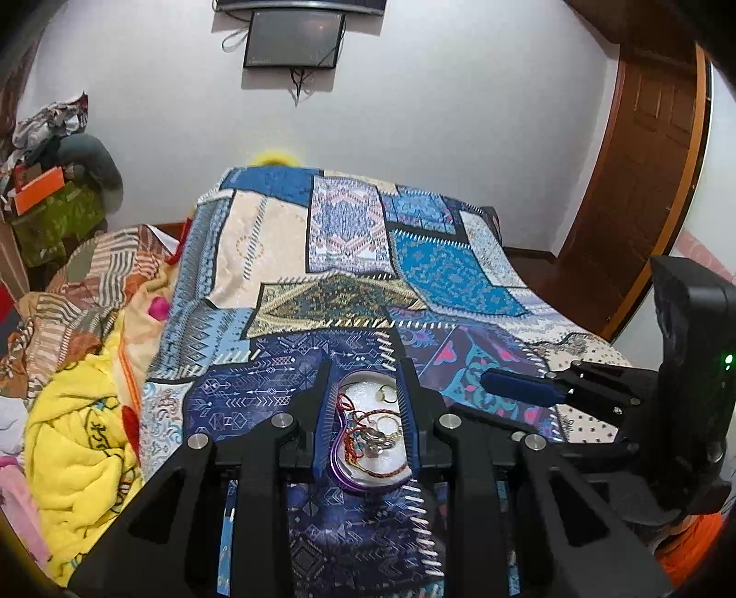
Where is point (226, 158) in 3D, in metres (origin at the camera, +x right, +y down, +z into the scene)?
(-0.681, -0.657, 1.110)

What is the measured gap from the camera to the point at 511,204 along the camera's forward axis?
5.371 feet

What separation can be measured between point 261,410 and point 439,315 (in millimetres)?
251

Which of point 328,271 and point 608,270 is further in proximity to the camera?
point 608,270

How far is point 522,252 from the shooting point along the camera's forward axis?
1942 mm

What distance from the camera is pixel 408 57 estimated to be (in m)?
0.962

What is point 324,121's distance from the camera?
3.674ft

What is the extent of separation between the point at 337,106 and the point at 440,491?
138.4 centimetres

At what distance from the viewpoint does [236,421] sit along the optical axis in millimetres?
200

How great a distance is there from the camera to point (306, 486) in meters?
0.180

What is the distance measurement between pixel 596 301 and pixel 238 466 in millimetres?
2190

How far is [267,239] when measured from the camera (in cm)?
50.1

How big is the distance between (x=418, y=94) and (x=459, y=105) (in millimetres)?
234

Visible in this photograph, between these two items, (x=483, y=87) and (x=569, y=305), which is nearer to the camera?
(x=483, y=87)

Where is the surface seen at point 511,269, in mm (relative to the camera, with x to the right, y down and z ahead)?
(371, -70, 669)

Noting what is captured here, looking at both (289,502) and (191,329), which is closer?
(289,502)

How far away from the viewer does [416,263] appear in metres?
0.583
